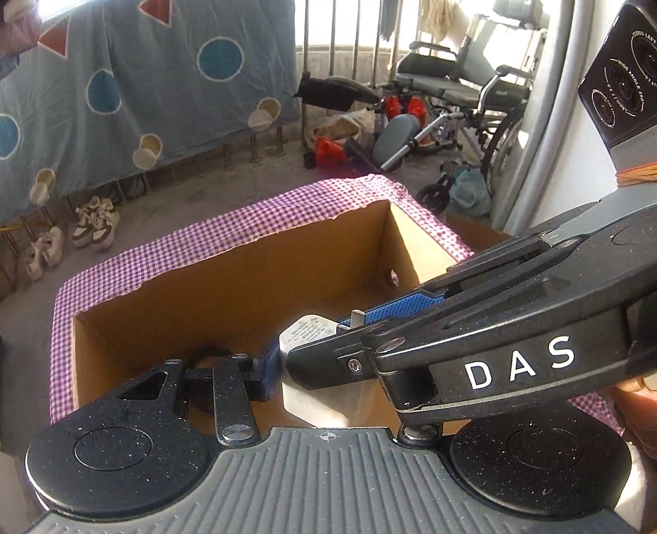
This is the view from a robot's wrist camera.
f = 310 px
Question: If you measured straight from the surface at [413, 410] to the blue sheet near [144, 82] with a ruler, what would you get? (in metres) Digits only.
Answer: 1.336

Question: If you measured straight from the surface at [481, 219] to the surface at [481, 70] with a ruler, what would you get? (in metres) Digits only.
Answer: 0.706

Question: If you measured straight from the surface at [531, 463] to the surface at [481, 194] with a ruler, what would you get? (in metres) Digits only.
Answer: 1.220

